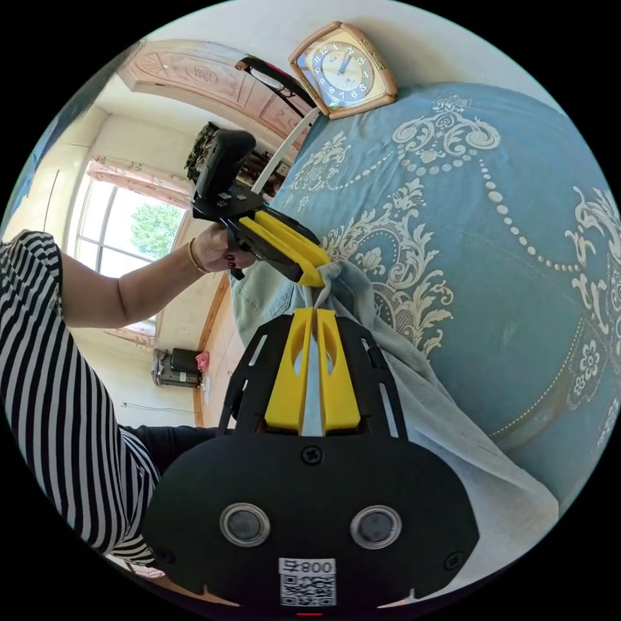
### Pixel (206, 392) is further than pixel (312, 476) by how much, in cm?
194.9cm

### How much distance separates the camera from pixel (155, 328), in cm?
190.4cm

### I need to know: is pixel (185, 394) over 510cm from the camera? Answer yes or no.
No

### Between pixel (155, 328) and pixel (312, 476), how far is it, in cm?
283.1cm

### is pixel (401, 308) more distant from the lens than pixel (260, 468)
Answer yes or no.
Yes

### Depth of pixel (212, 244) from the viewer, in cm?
18.5cm

